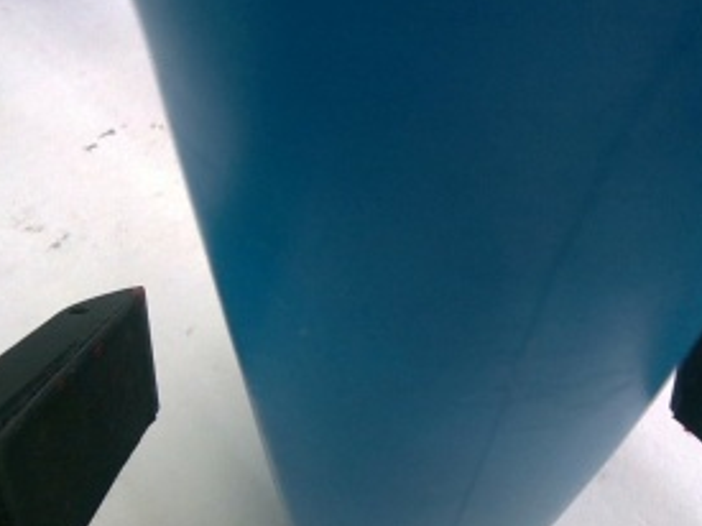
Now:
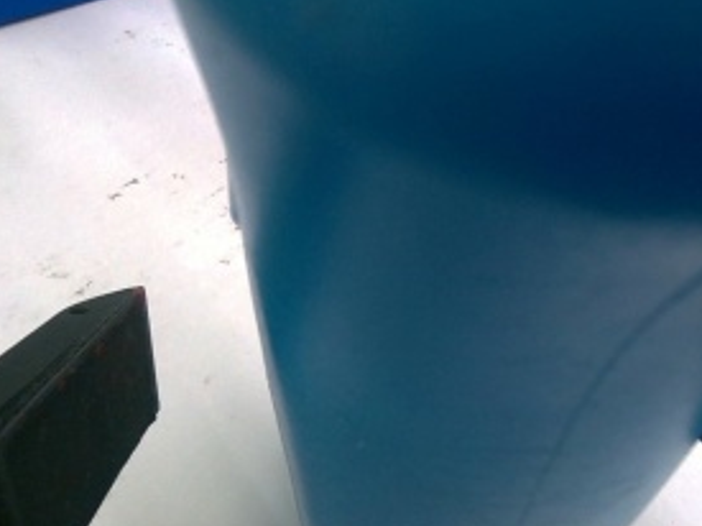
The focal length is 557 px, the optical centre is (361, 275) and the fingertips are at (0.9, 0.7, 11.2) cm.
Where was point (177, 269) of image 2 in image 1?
[157, 220]
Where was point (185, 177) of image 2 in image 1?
[163, 127]
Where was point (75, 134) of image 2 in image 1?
[47, 84]
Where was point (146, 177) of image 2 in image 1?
[123, 127]
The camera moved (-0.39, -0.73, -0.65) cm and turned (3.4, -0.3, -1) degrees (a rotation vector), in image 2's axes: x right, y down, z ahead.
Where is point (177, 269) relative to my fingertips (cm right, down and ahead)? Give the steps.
Same point in image 1: (157, 220)
Lens distortion: small
Without the rotation = (157, 220) rotated by (-3.4, 0.3, 1) degrees = (162, 250)
Parallax in y = 250 − 269 = -19 px
Pixels from centre = 250 − 275 = -25 px
Depth = (focal length × move down − pixels from centre × move ahead) / parallax = (557 × (-0.73) − (-25) × (-0.65)) / (-19) = (-406.61 − 16.25) / (-19) = -422.86 / (-19) = 22.3 cm
Right of the camera = (x − centre x) × depth / focal length = (177 − 361) × 22.3 / 557 = -7.4 cm
Down from the camera = (y − centre y) × depth / focal length = (269 − 275) × 22.3 / 557 = -0.2 cm
Offset = (right, down, depth) − fingertips = (-7.4, -0.2, 22.3) − (0.9, 0.7, 11.2) = (-8.3, -0.9, 11.1) cm
Is that point where the fingertips would close? no
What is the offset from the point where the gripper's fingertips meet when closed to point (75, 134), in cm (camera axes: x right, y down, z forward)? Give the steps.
Same point in image 1: (47, 84)
Lens distortion: small
Without the rotation = (47, 84) rotated by (-3.4, 0.3, 1) degrees = (60, 115)
Parallax in y = 115 − 134 = -19 px
Pixels from centre = 115 − 275 = -160 px
Depth = (focal length × move down − pixels from centre × move ahead) / parallax = (557 × (-0.73) − (-160) × (-0.65)) / (-19) = (-406.61 − 104) / (-19) = -510.61 / (-19) = 26.9 cm
Right of the camera = (x − centre x) × depth / focal length = (75 − 361) × 26.9 / 557 = -13.8 cm
Down from the camera = (y − centre y) × depth / focal length = (134 − 275) × 26.9 / 557 = -6.8 cm
Offset = (right, down, depth) − fingertips = (-13.8, -6.8, 26.9) − (0.9, 0.7, 11.2) = (-14.7, -7.5, 15.7) cm
Is that point where the fingertips would close? no
